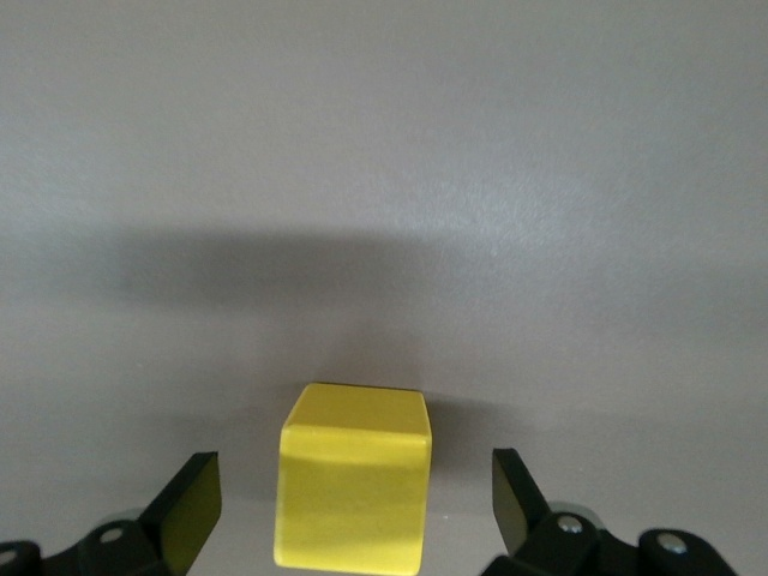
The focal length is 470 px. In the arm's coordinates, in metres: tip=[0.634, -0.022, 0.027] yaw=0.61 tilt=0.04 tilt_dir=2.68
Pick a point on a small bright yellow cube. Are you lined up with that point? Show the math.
Small bright yellow cube: at (355, 443)
Where the gripper would land: (356, 458)
Error right in the picture ≈ 0.000 m
Error up in the picture ≈ 0.011 m
Picture right, in the arm's axes = (cos(yaw), sin(yaw)) = (cos(0.61), sin(0.61)) = (0.820, 0.573)
Picture up, in the arm's axes = (-sin(yaw), cos(yaw)) = (-0.573, 0.820)
Move = error right × picture right + error up × picture up = 0.000 × (0.820, 0.573) + 0.011 × (-0.573, 0.820) = (-0.006, 0.009) m
Target = tip + move = (0.634, -0.022) + (-0.006, 0.009) = (0.628, -0.013) m
Distance to move = √((-0.006)² + 0.009²) = 0.011 m
Lined up (within 0.02 m)? 0.011 < 0.02, so yes
